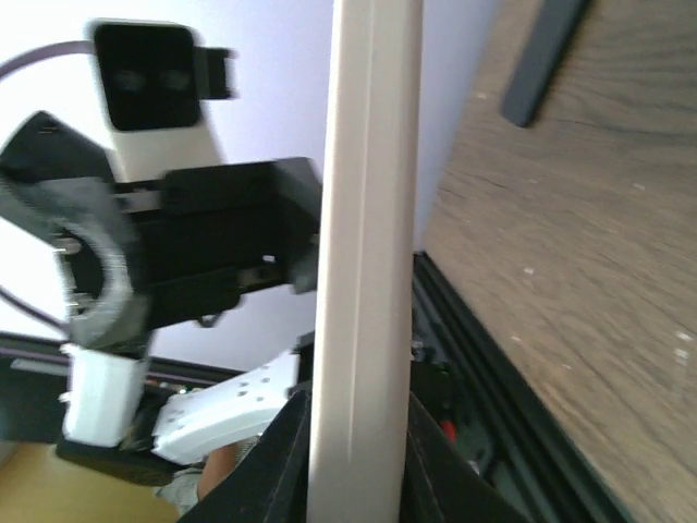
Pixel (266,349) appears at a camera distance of 0.755 metres.
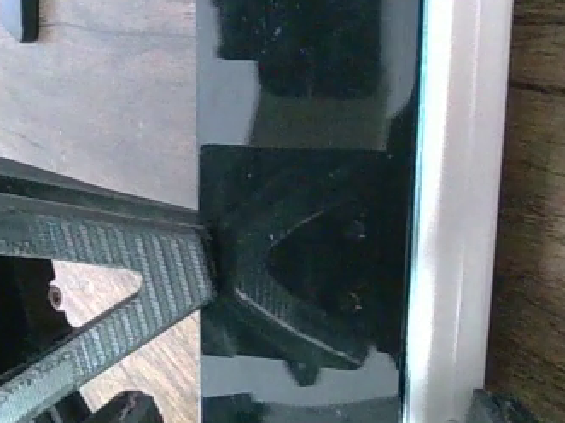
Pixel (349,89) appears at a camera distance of 0.097 metres.
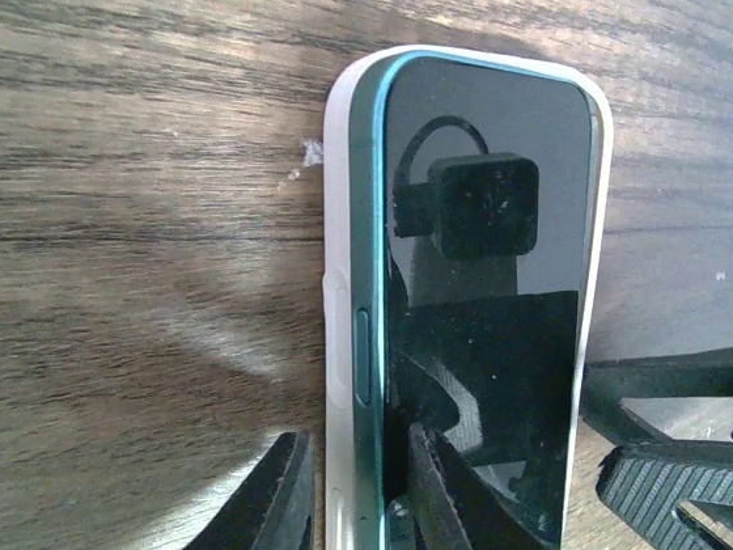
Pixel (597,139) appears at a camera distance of 0.119 metres.
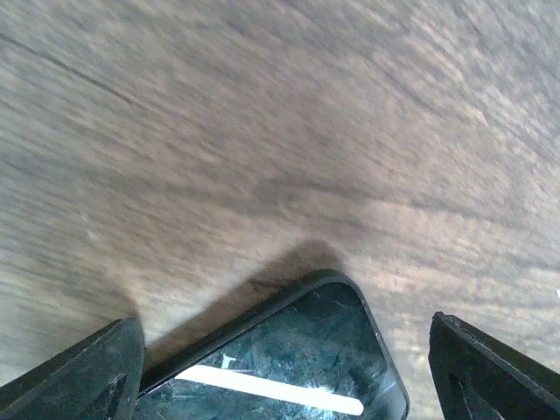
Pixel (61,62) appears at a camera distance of 0.079 metres.
